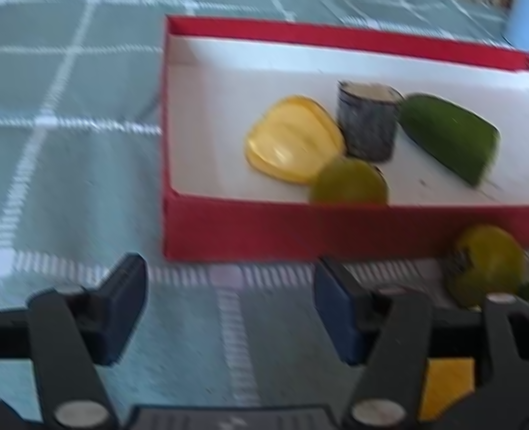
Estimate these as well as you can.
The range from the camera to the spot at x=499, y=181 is two hundred eighty-four millimetres.
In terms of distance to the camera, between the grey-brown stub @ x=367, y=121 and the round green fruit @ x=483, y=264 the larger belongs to the grey-brown stub.
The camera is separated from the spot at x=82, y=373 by seventy-two millimetres.
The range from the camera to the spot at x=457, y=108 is two hundred seventy-seven millimetres.
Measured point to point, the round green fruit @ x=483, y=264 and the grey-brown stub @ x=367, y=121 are one hundred four millimetres apart.
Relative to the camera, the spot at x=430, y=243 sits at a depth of two hundred fourteen millimetres.
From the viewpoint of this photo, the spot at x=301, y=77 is three hundred forty-two millimetres away.
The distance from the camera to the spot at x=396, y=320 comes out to ninety-two millimetres.
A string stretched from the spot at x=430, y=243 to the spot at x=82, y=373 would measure one hundred seventy-four millimetres.
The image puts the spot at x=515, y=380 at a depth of sixty-eight millimetres.
